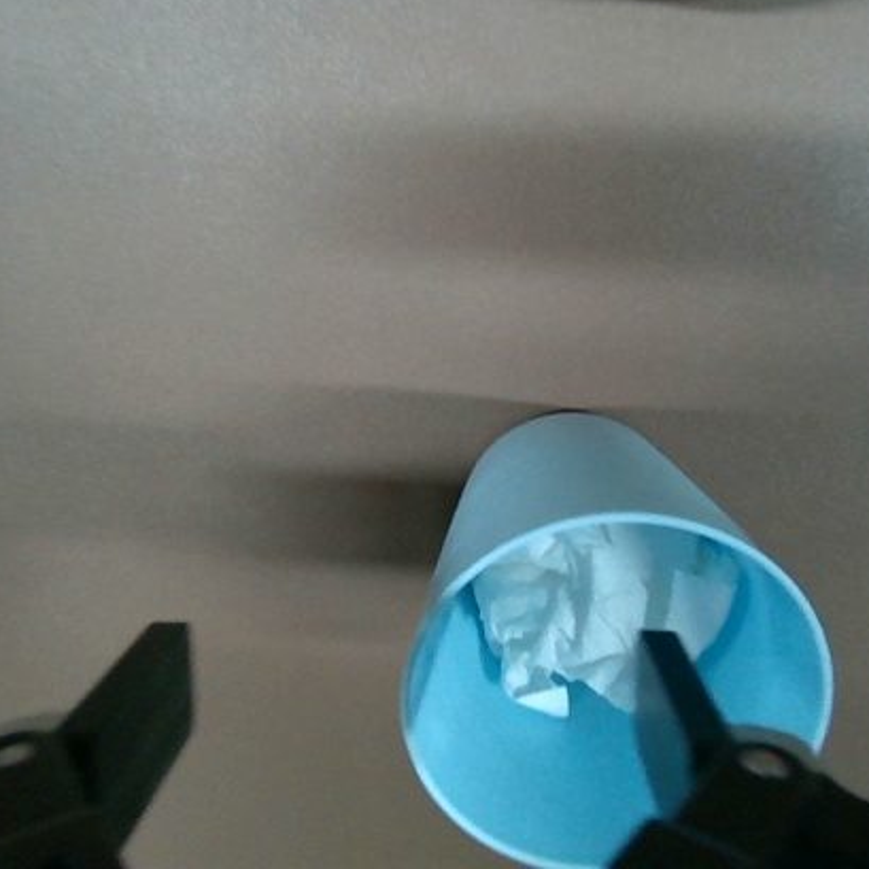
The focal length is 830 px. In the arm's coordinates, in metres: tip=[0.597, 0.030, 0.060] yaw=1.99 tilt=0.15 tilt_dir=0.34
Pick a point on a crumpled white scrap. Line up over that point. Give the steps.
Crumpled white scrap: pixel (598, 602)
Going straight down, the gripper lands at: (413, 679)
Offset right in the image ≈ 0.041 m
Offset up in the image ≈ 0.003 m
Image right, in the arm's axes = (cos(yaw), sin(yaw)) = (cos(1.99), sin(1.99)) = (-0.407, 0.913)
Image up, in the arm's axes = (-sin(yaw), cos(yaw)) = (-0.913, -0.407)
Move = offset right * image right + offset up * image up = 0.041 * (-0.407, 0.913) + 0.003 * (-0.913, -0.407) = (-0.019, 0.036) m
Goal = tip + move = (0.597, 0.030) + (-0.019, 0.036) = (0.578, 0.066) m
Length of the move = sqrt((-0.019)^2 + 0.036^2) = 0.041 m
Already lined up (within 0.02 m)? 0.041 >= 0.02, so no
